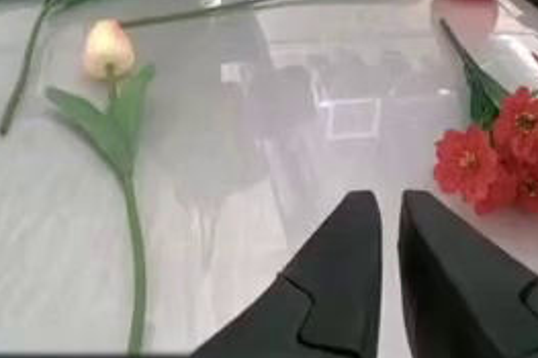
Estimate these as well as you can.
Q1. If this photo were placed immediately to the right of another photo, would the bloom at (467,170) be closer to the join than to this photo's outer edge?
A1. no

Q2. To move the bloom toward the middle of the image, do I slide it right or left?
A2. left

